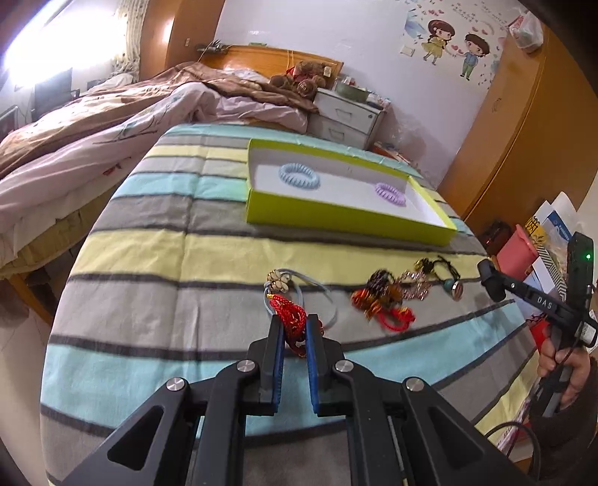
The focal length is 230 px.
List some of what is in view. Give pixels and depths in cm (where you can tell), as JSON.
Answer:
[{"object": "red braided cord bracelet", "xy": [292, 318]}, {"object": "rumpled duvet", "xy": [93, 141]}, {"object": "green tray", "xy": [336, 218], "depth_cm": 21.5}, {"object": "blue spiral hair tie", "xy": [300, 176]}, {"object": "striped bedspread", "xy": [157, 261], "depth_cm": 14.6}]

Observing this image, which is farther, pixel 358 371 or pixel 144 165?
pixel 144 165

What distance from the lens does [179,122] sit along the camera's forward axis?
555 millimetres

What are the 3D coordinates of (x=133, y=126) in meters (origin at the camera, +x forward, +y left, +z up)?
(0.403, 0.421, 0.350)

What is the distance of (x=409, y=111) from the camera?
1.279 meters

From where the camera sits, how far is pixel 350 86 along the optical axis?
1019 millimetres

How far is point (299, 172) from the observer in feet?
0.982

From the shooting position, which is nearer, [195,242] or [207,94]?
[195,242]

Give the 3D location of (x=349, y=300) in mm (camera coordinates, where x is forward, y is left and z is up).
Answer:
(178, -42, -31)

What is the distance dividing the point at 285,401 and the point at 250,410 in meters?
0.057

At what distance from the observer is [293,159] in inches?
12.17

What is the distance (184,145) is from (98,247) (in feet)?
0.745

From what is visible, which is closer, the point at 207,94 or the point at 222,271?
the point at 222,271

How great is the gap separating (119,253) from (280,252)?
5.27 inches

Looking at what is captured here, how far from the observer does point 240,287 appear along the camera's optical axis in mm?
158

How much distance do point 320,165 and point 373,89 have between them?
159.4 cm

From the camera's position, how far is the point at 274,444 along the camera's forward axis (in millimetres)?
93

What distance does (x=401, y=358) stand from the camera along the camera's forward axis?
5.91 inches
